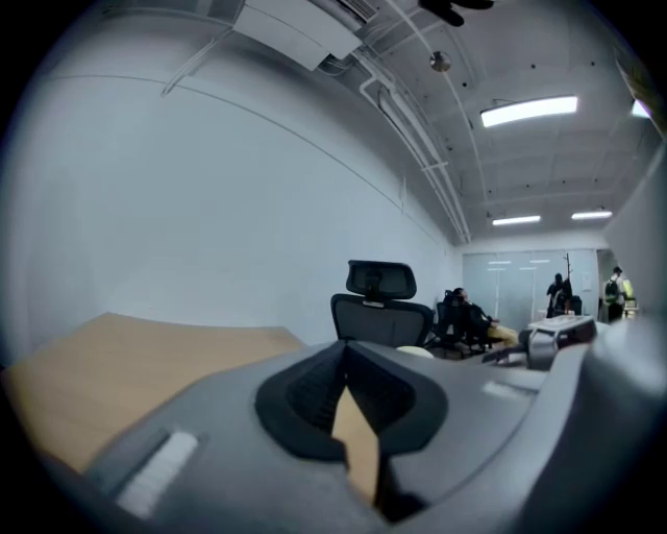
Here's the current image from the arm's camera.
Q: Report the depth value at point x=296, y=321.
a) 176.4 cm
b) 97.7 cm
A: b
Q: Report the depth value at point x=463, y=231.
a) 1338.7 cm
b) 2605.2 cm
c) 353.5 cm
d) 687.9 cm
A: c
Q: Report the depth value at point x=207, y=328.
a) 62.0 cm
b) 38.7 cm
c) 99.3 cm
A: a
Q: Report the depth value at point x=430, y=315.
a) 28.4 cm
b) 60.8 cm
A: b
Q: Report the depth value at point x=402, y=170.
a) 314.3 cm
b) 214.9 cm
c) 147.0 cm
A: b
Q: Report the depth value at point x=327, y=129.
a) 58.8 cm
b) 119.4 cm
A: b
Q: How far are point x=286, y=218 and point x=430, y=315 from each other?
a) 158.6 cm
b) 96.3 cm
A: b
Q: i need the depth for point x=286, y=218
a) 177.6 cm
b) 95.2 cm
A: b
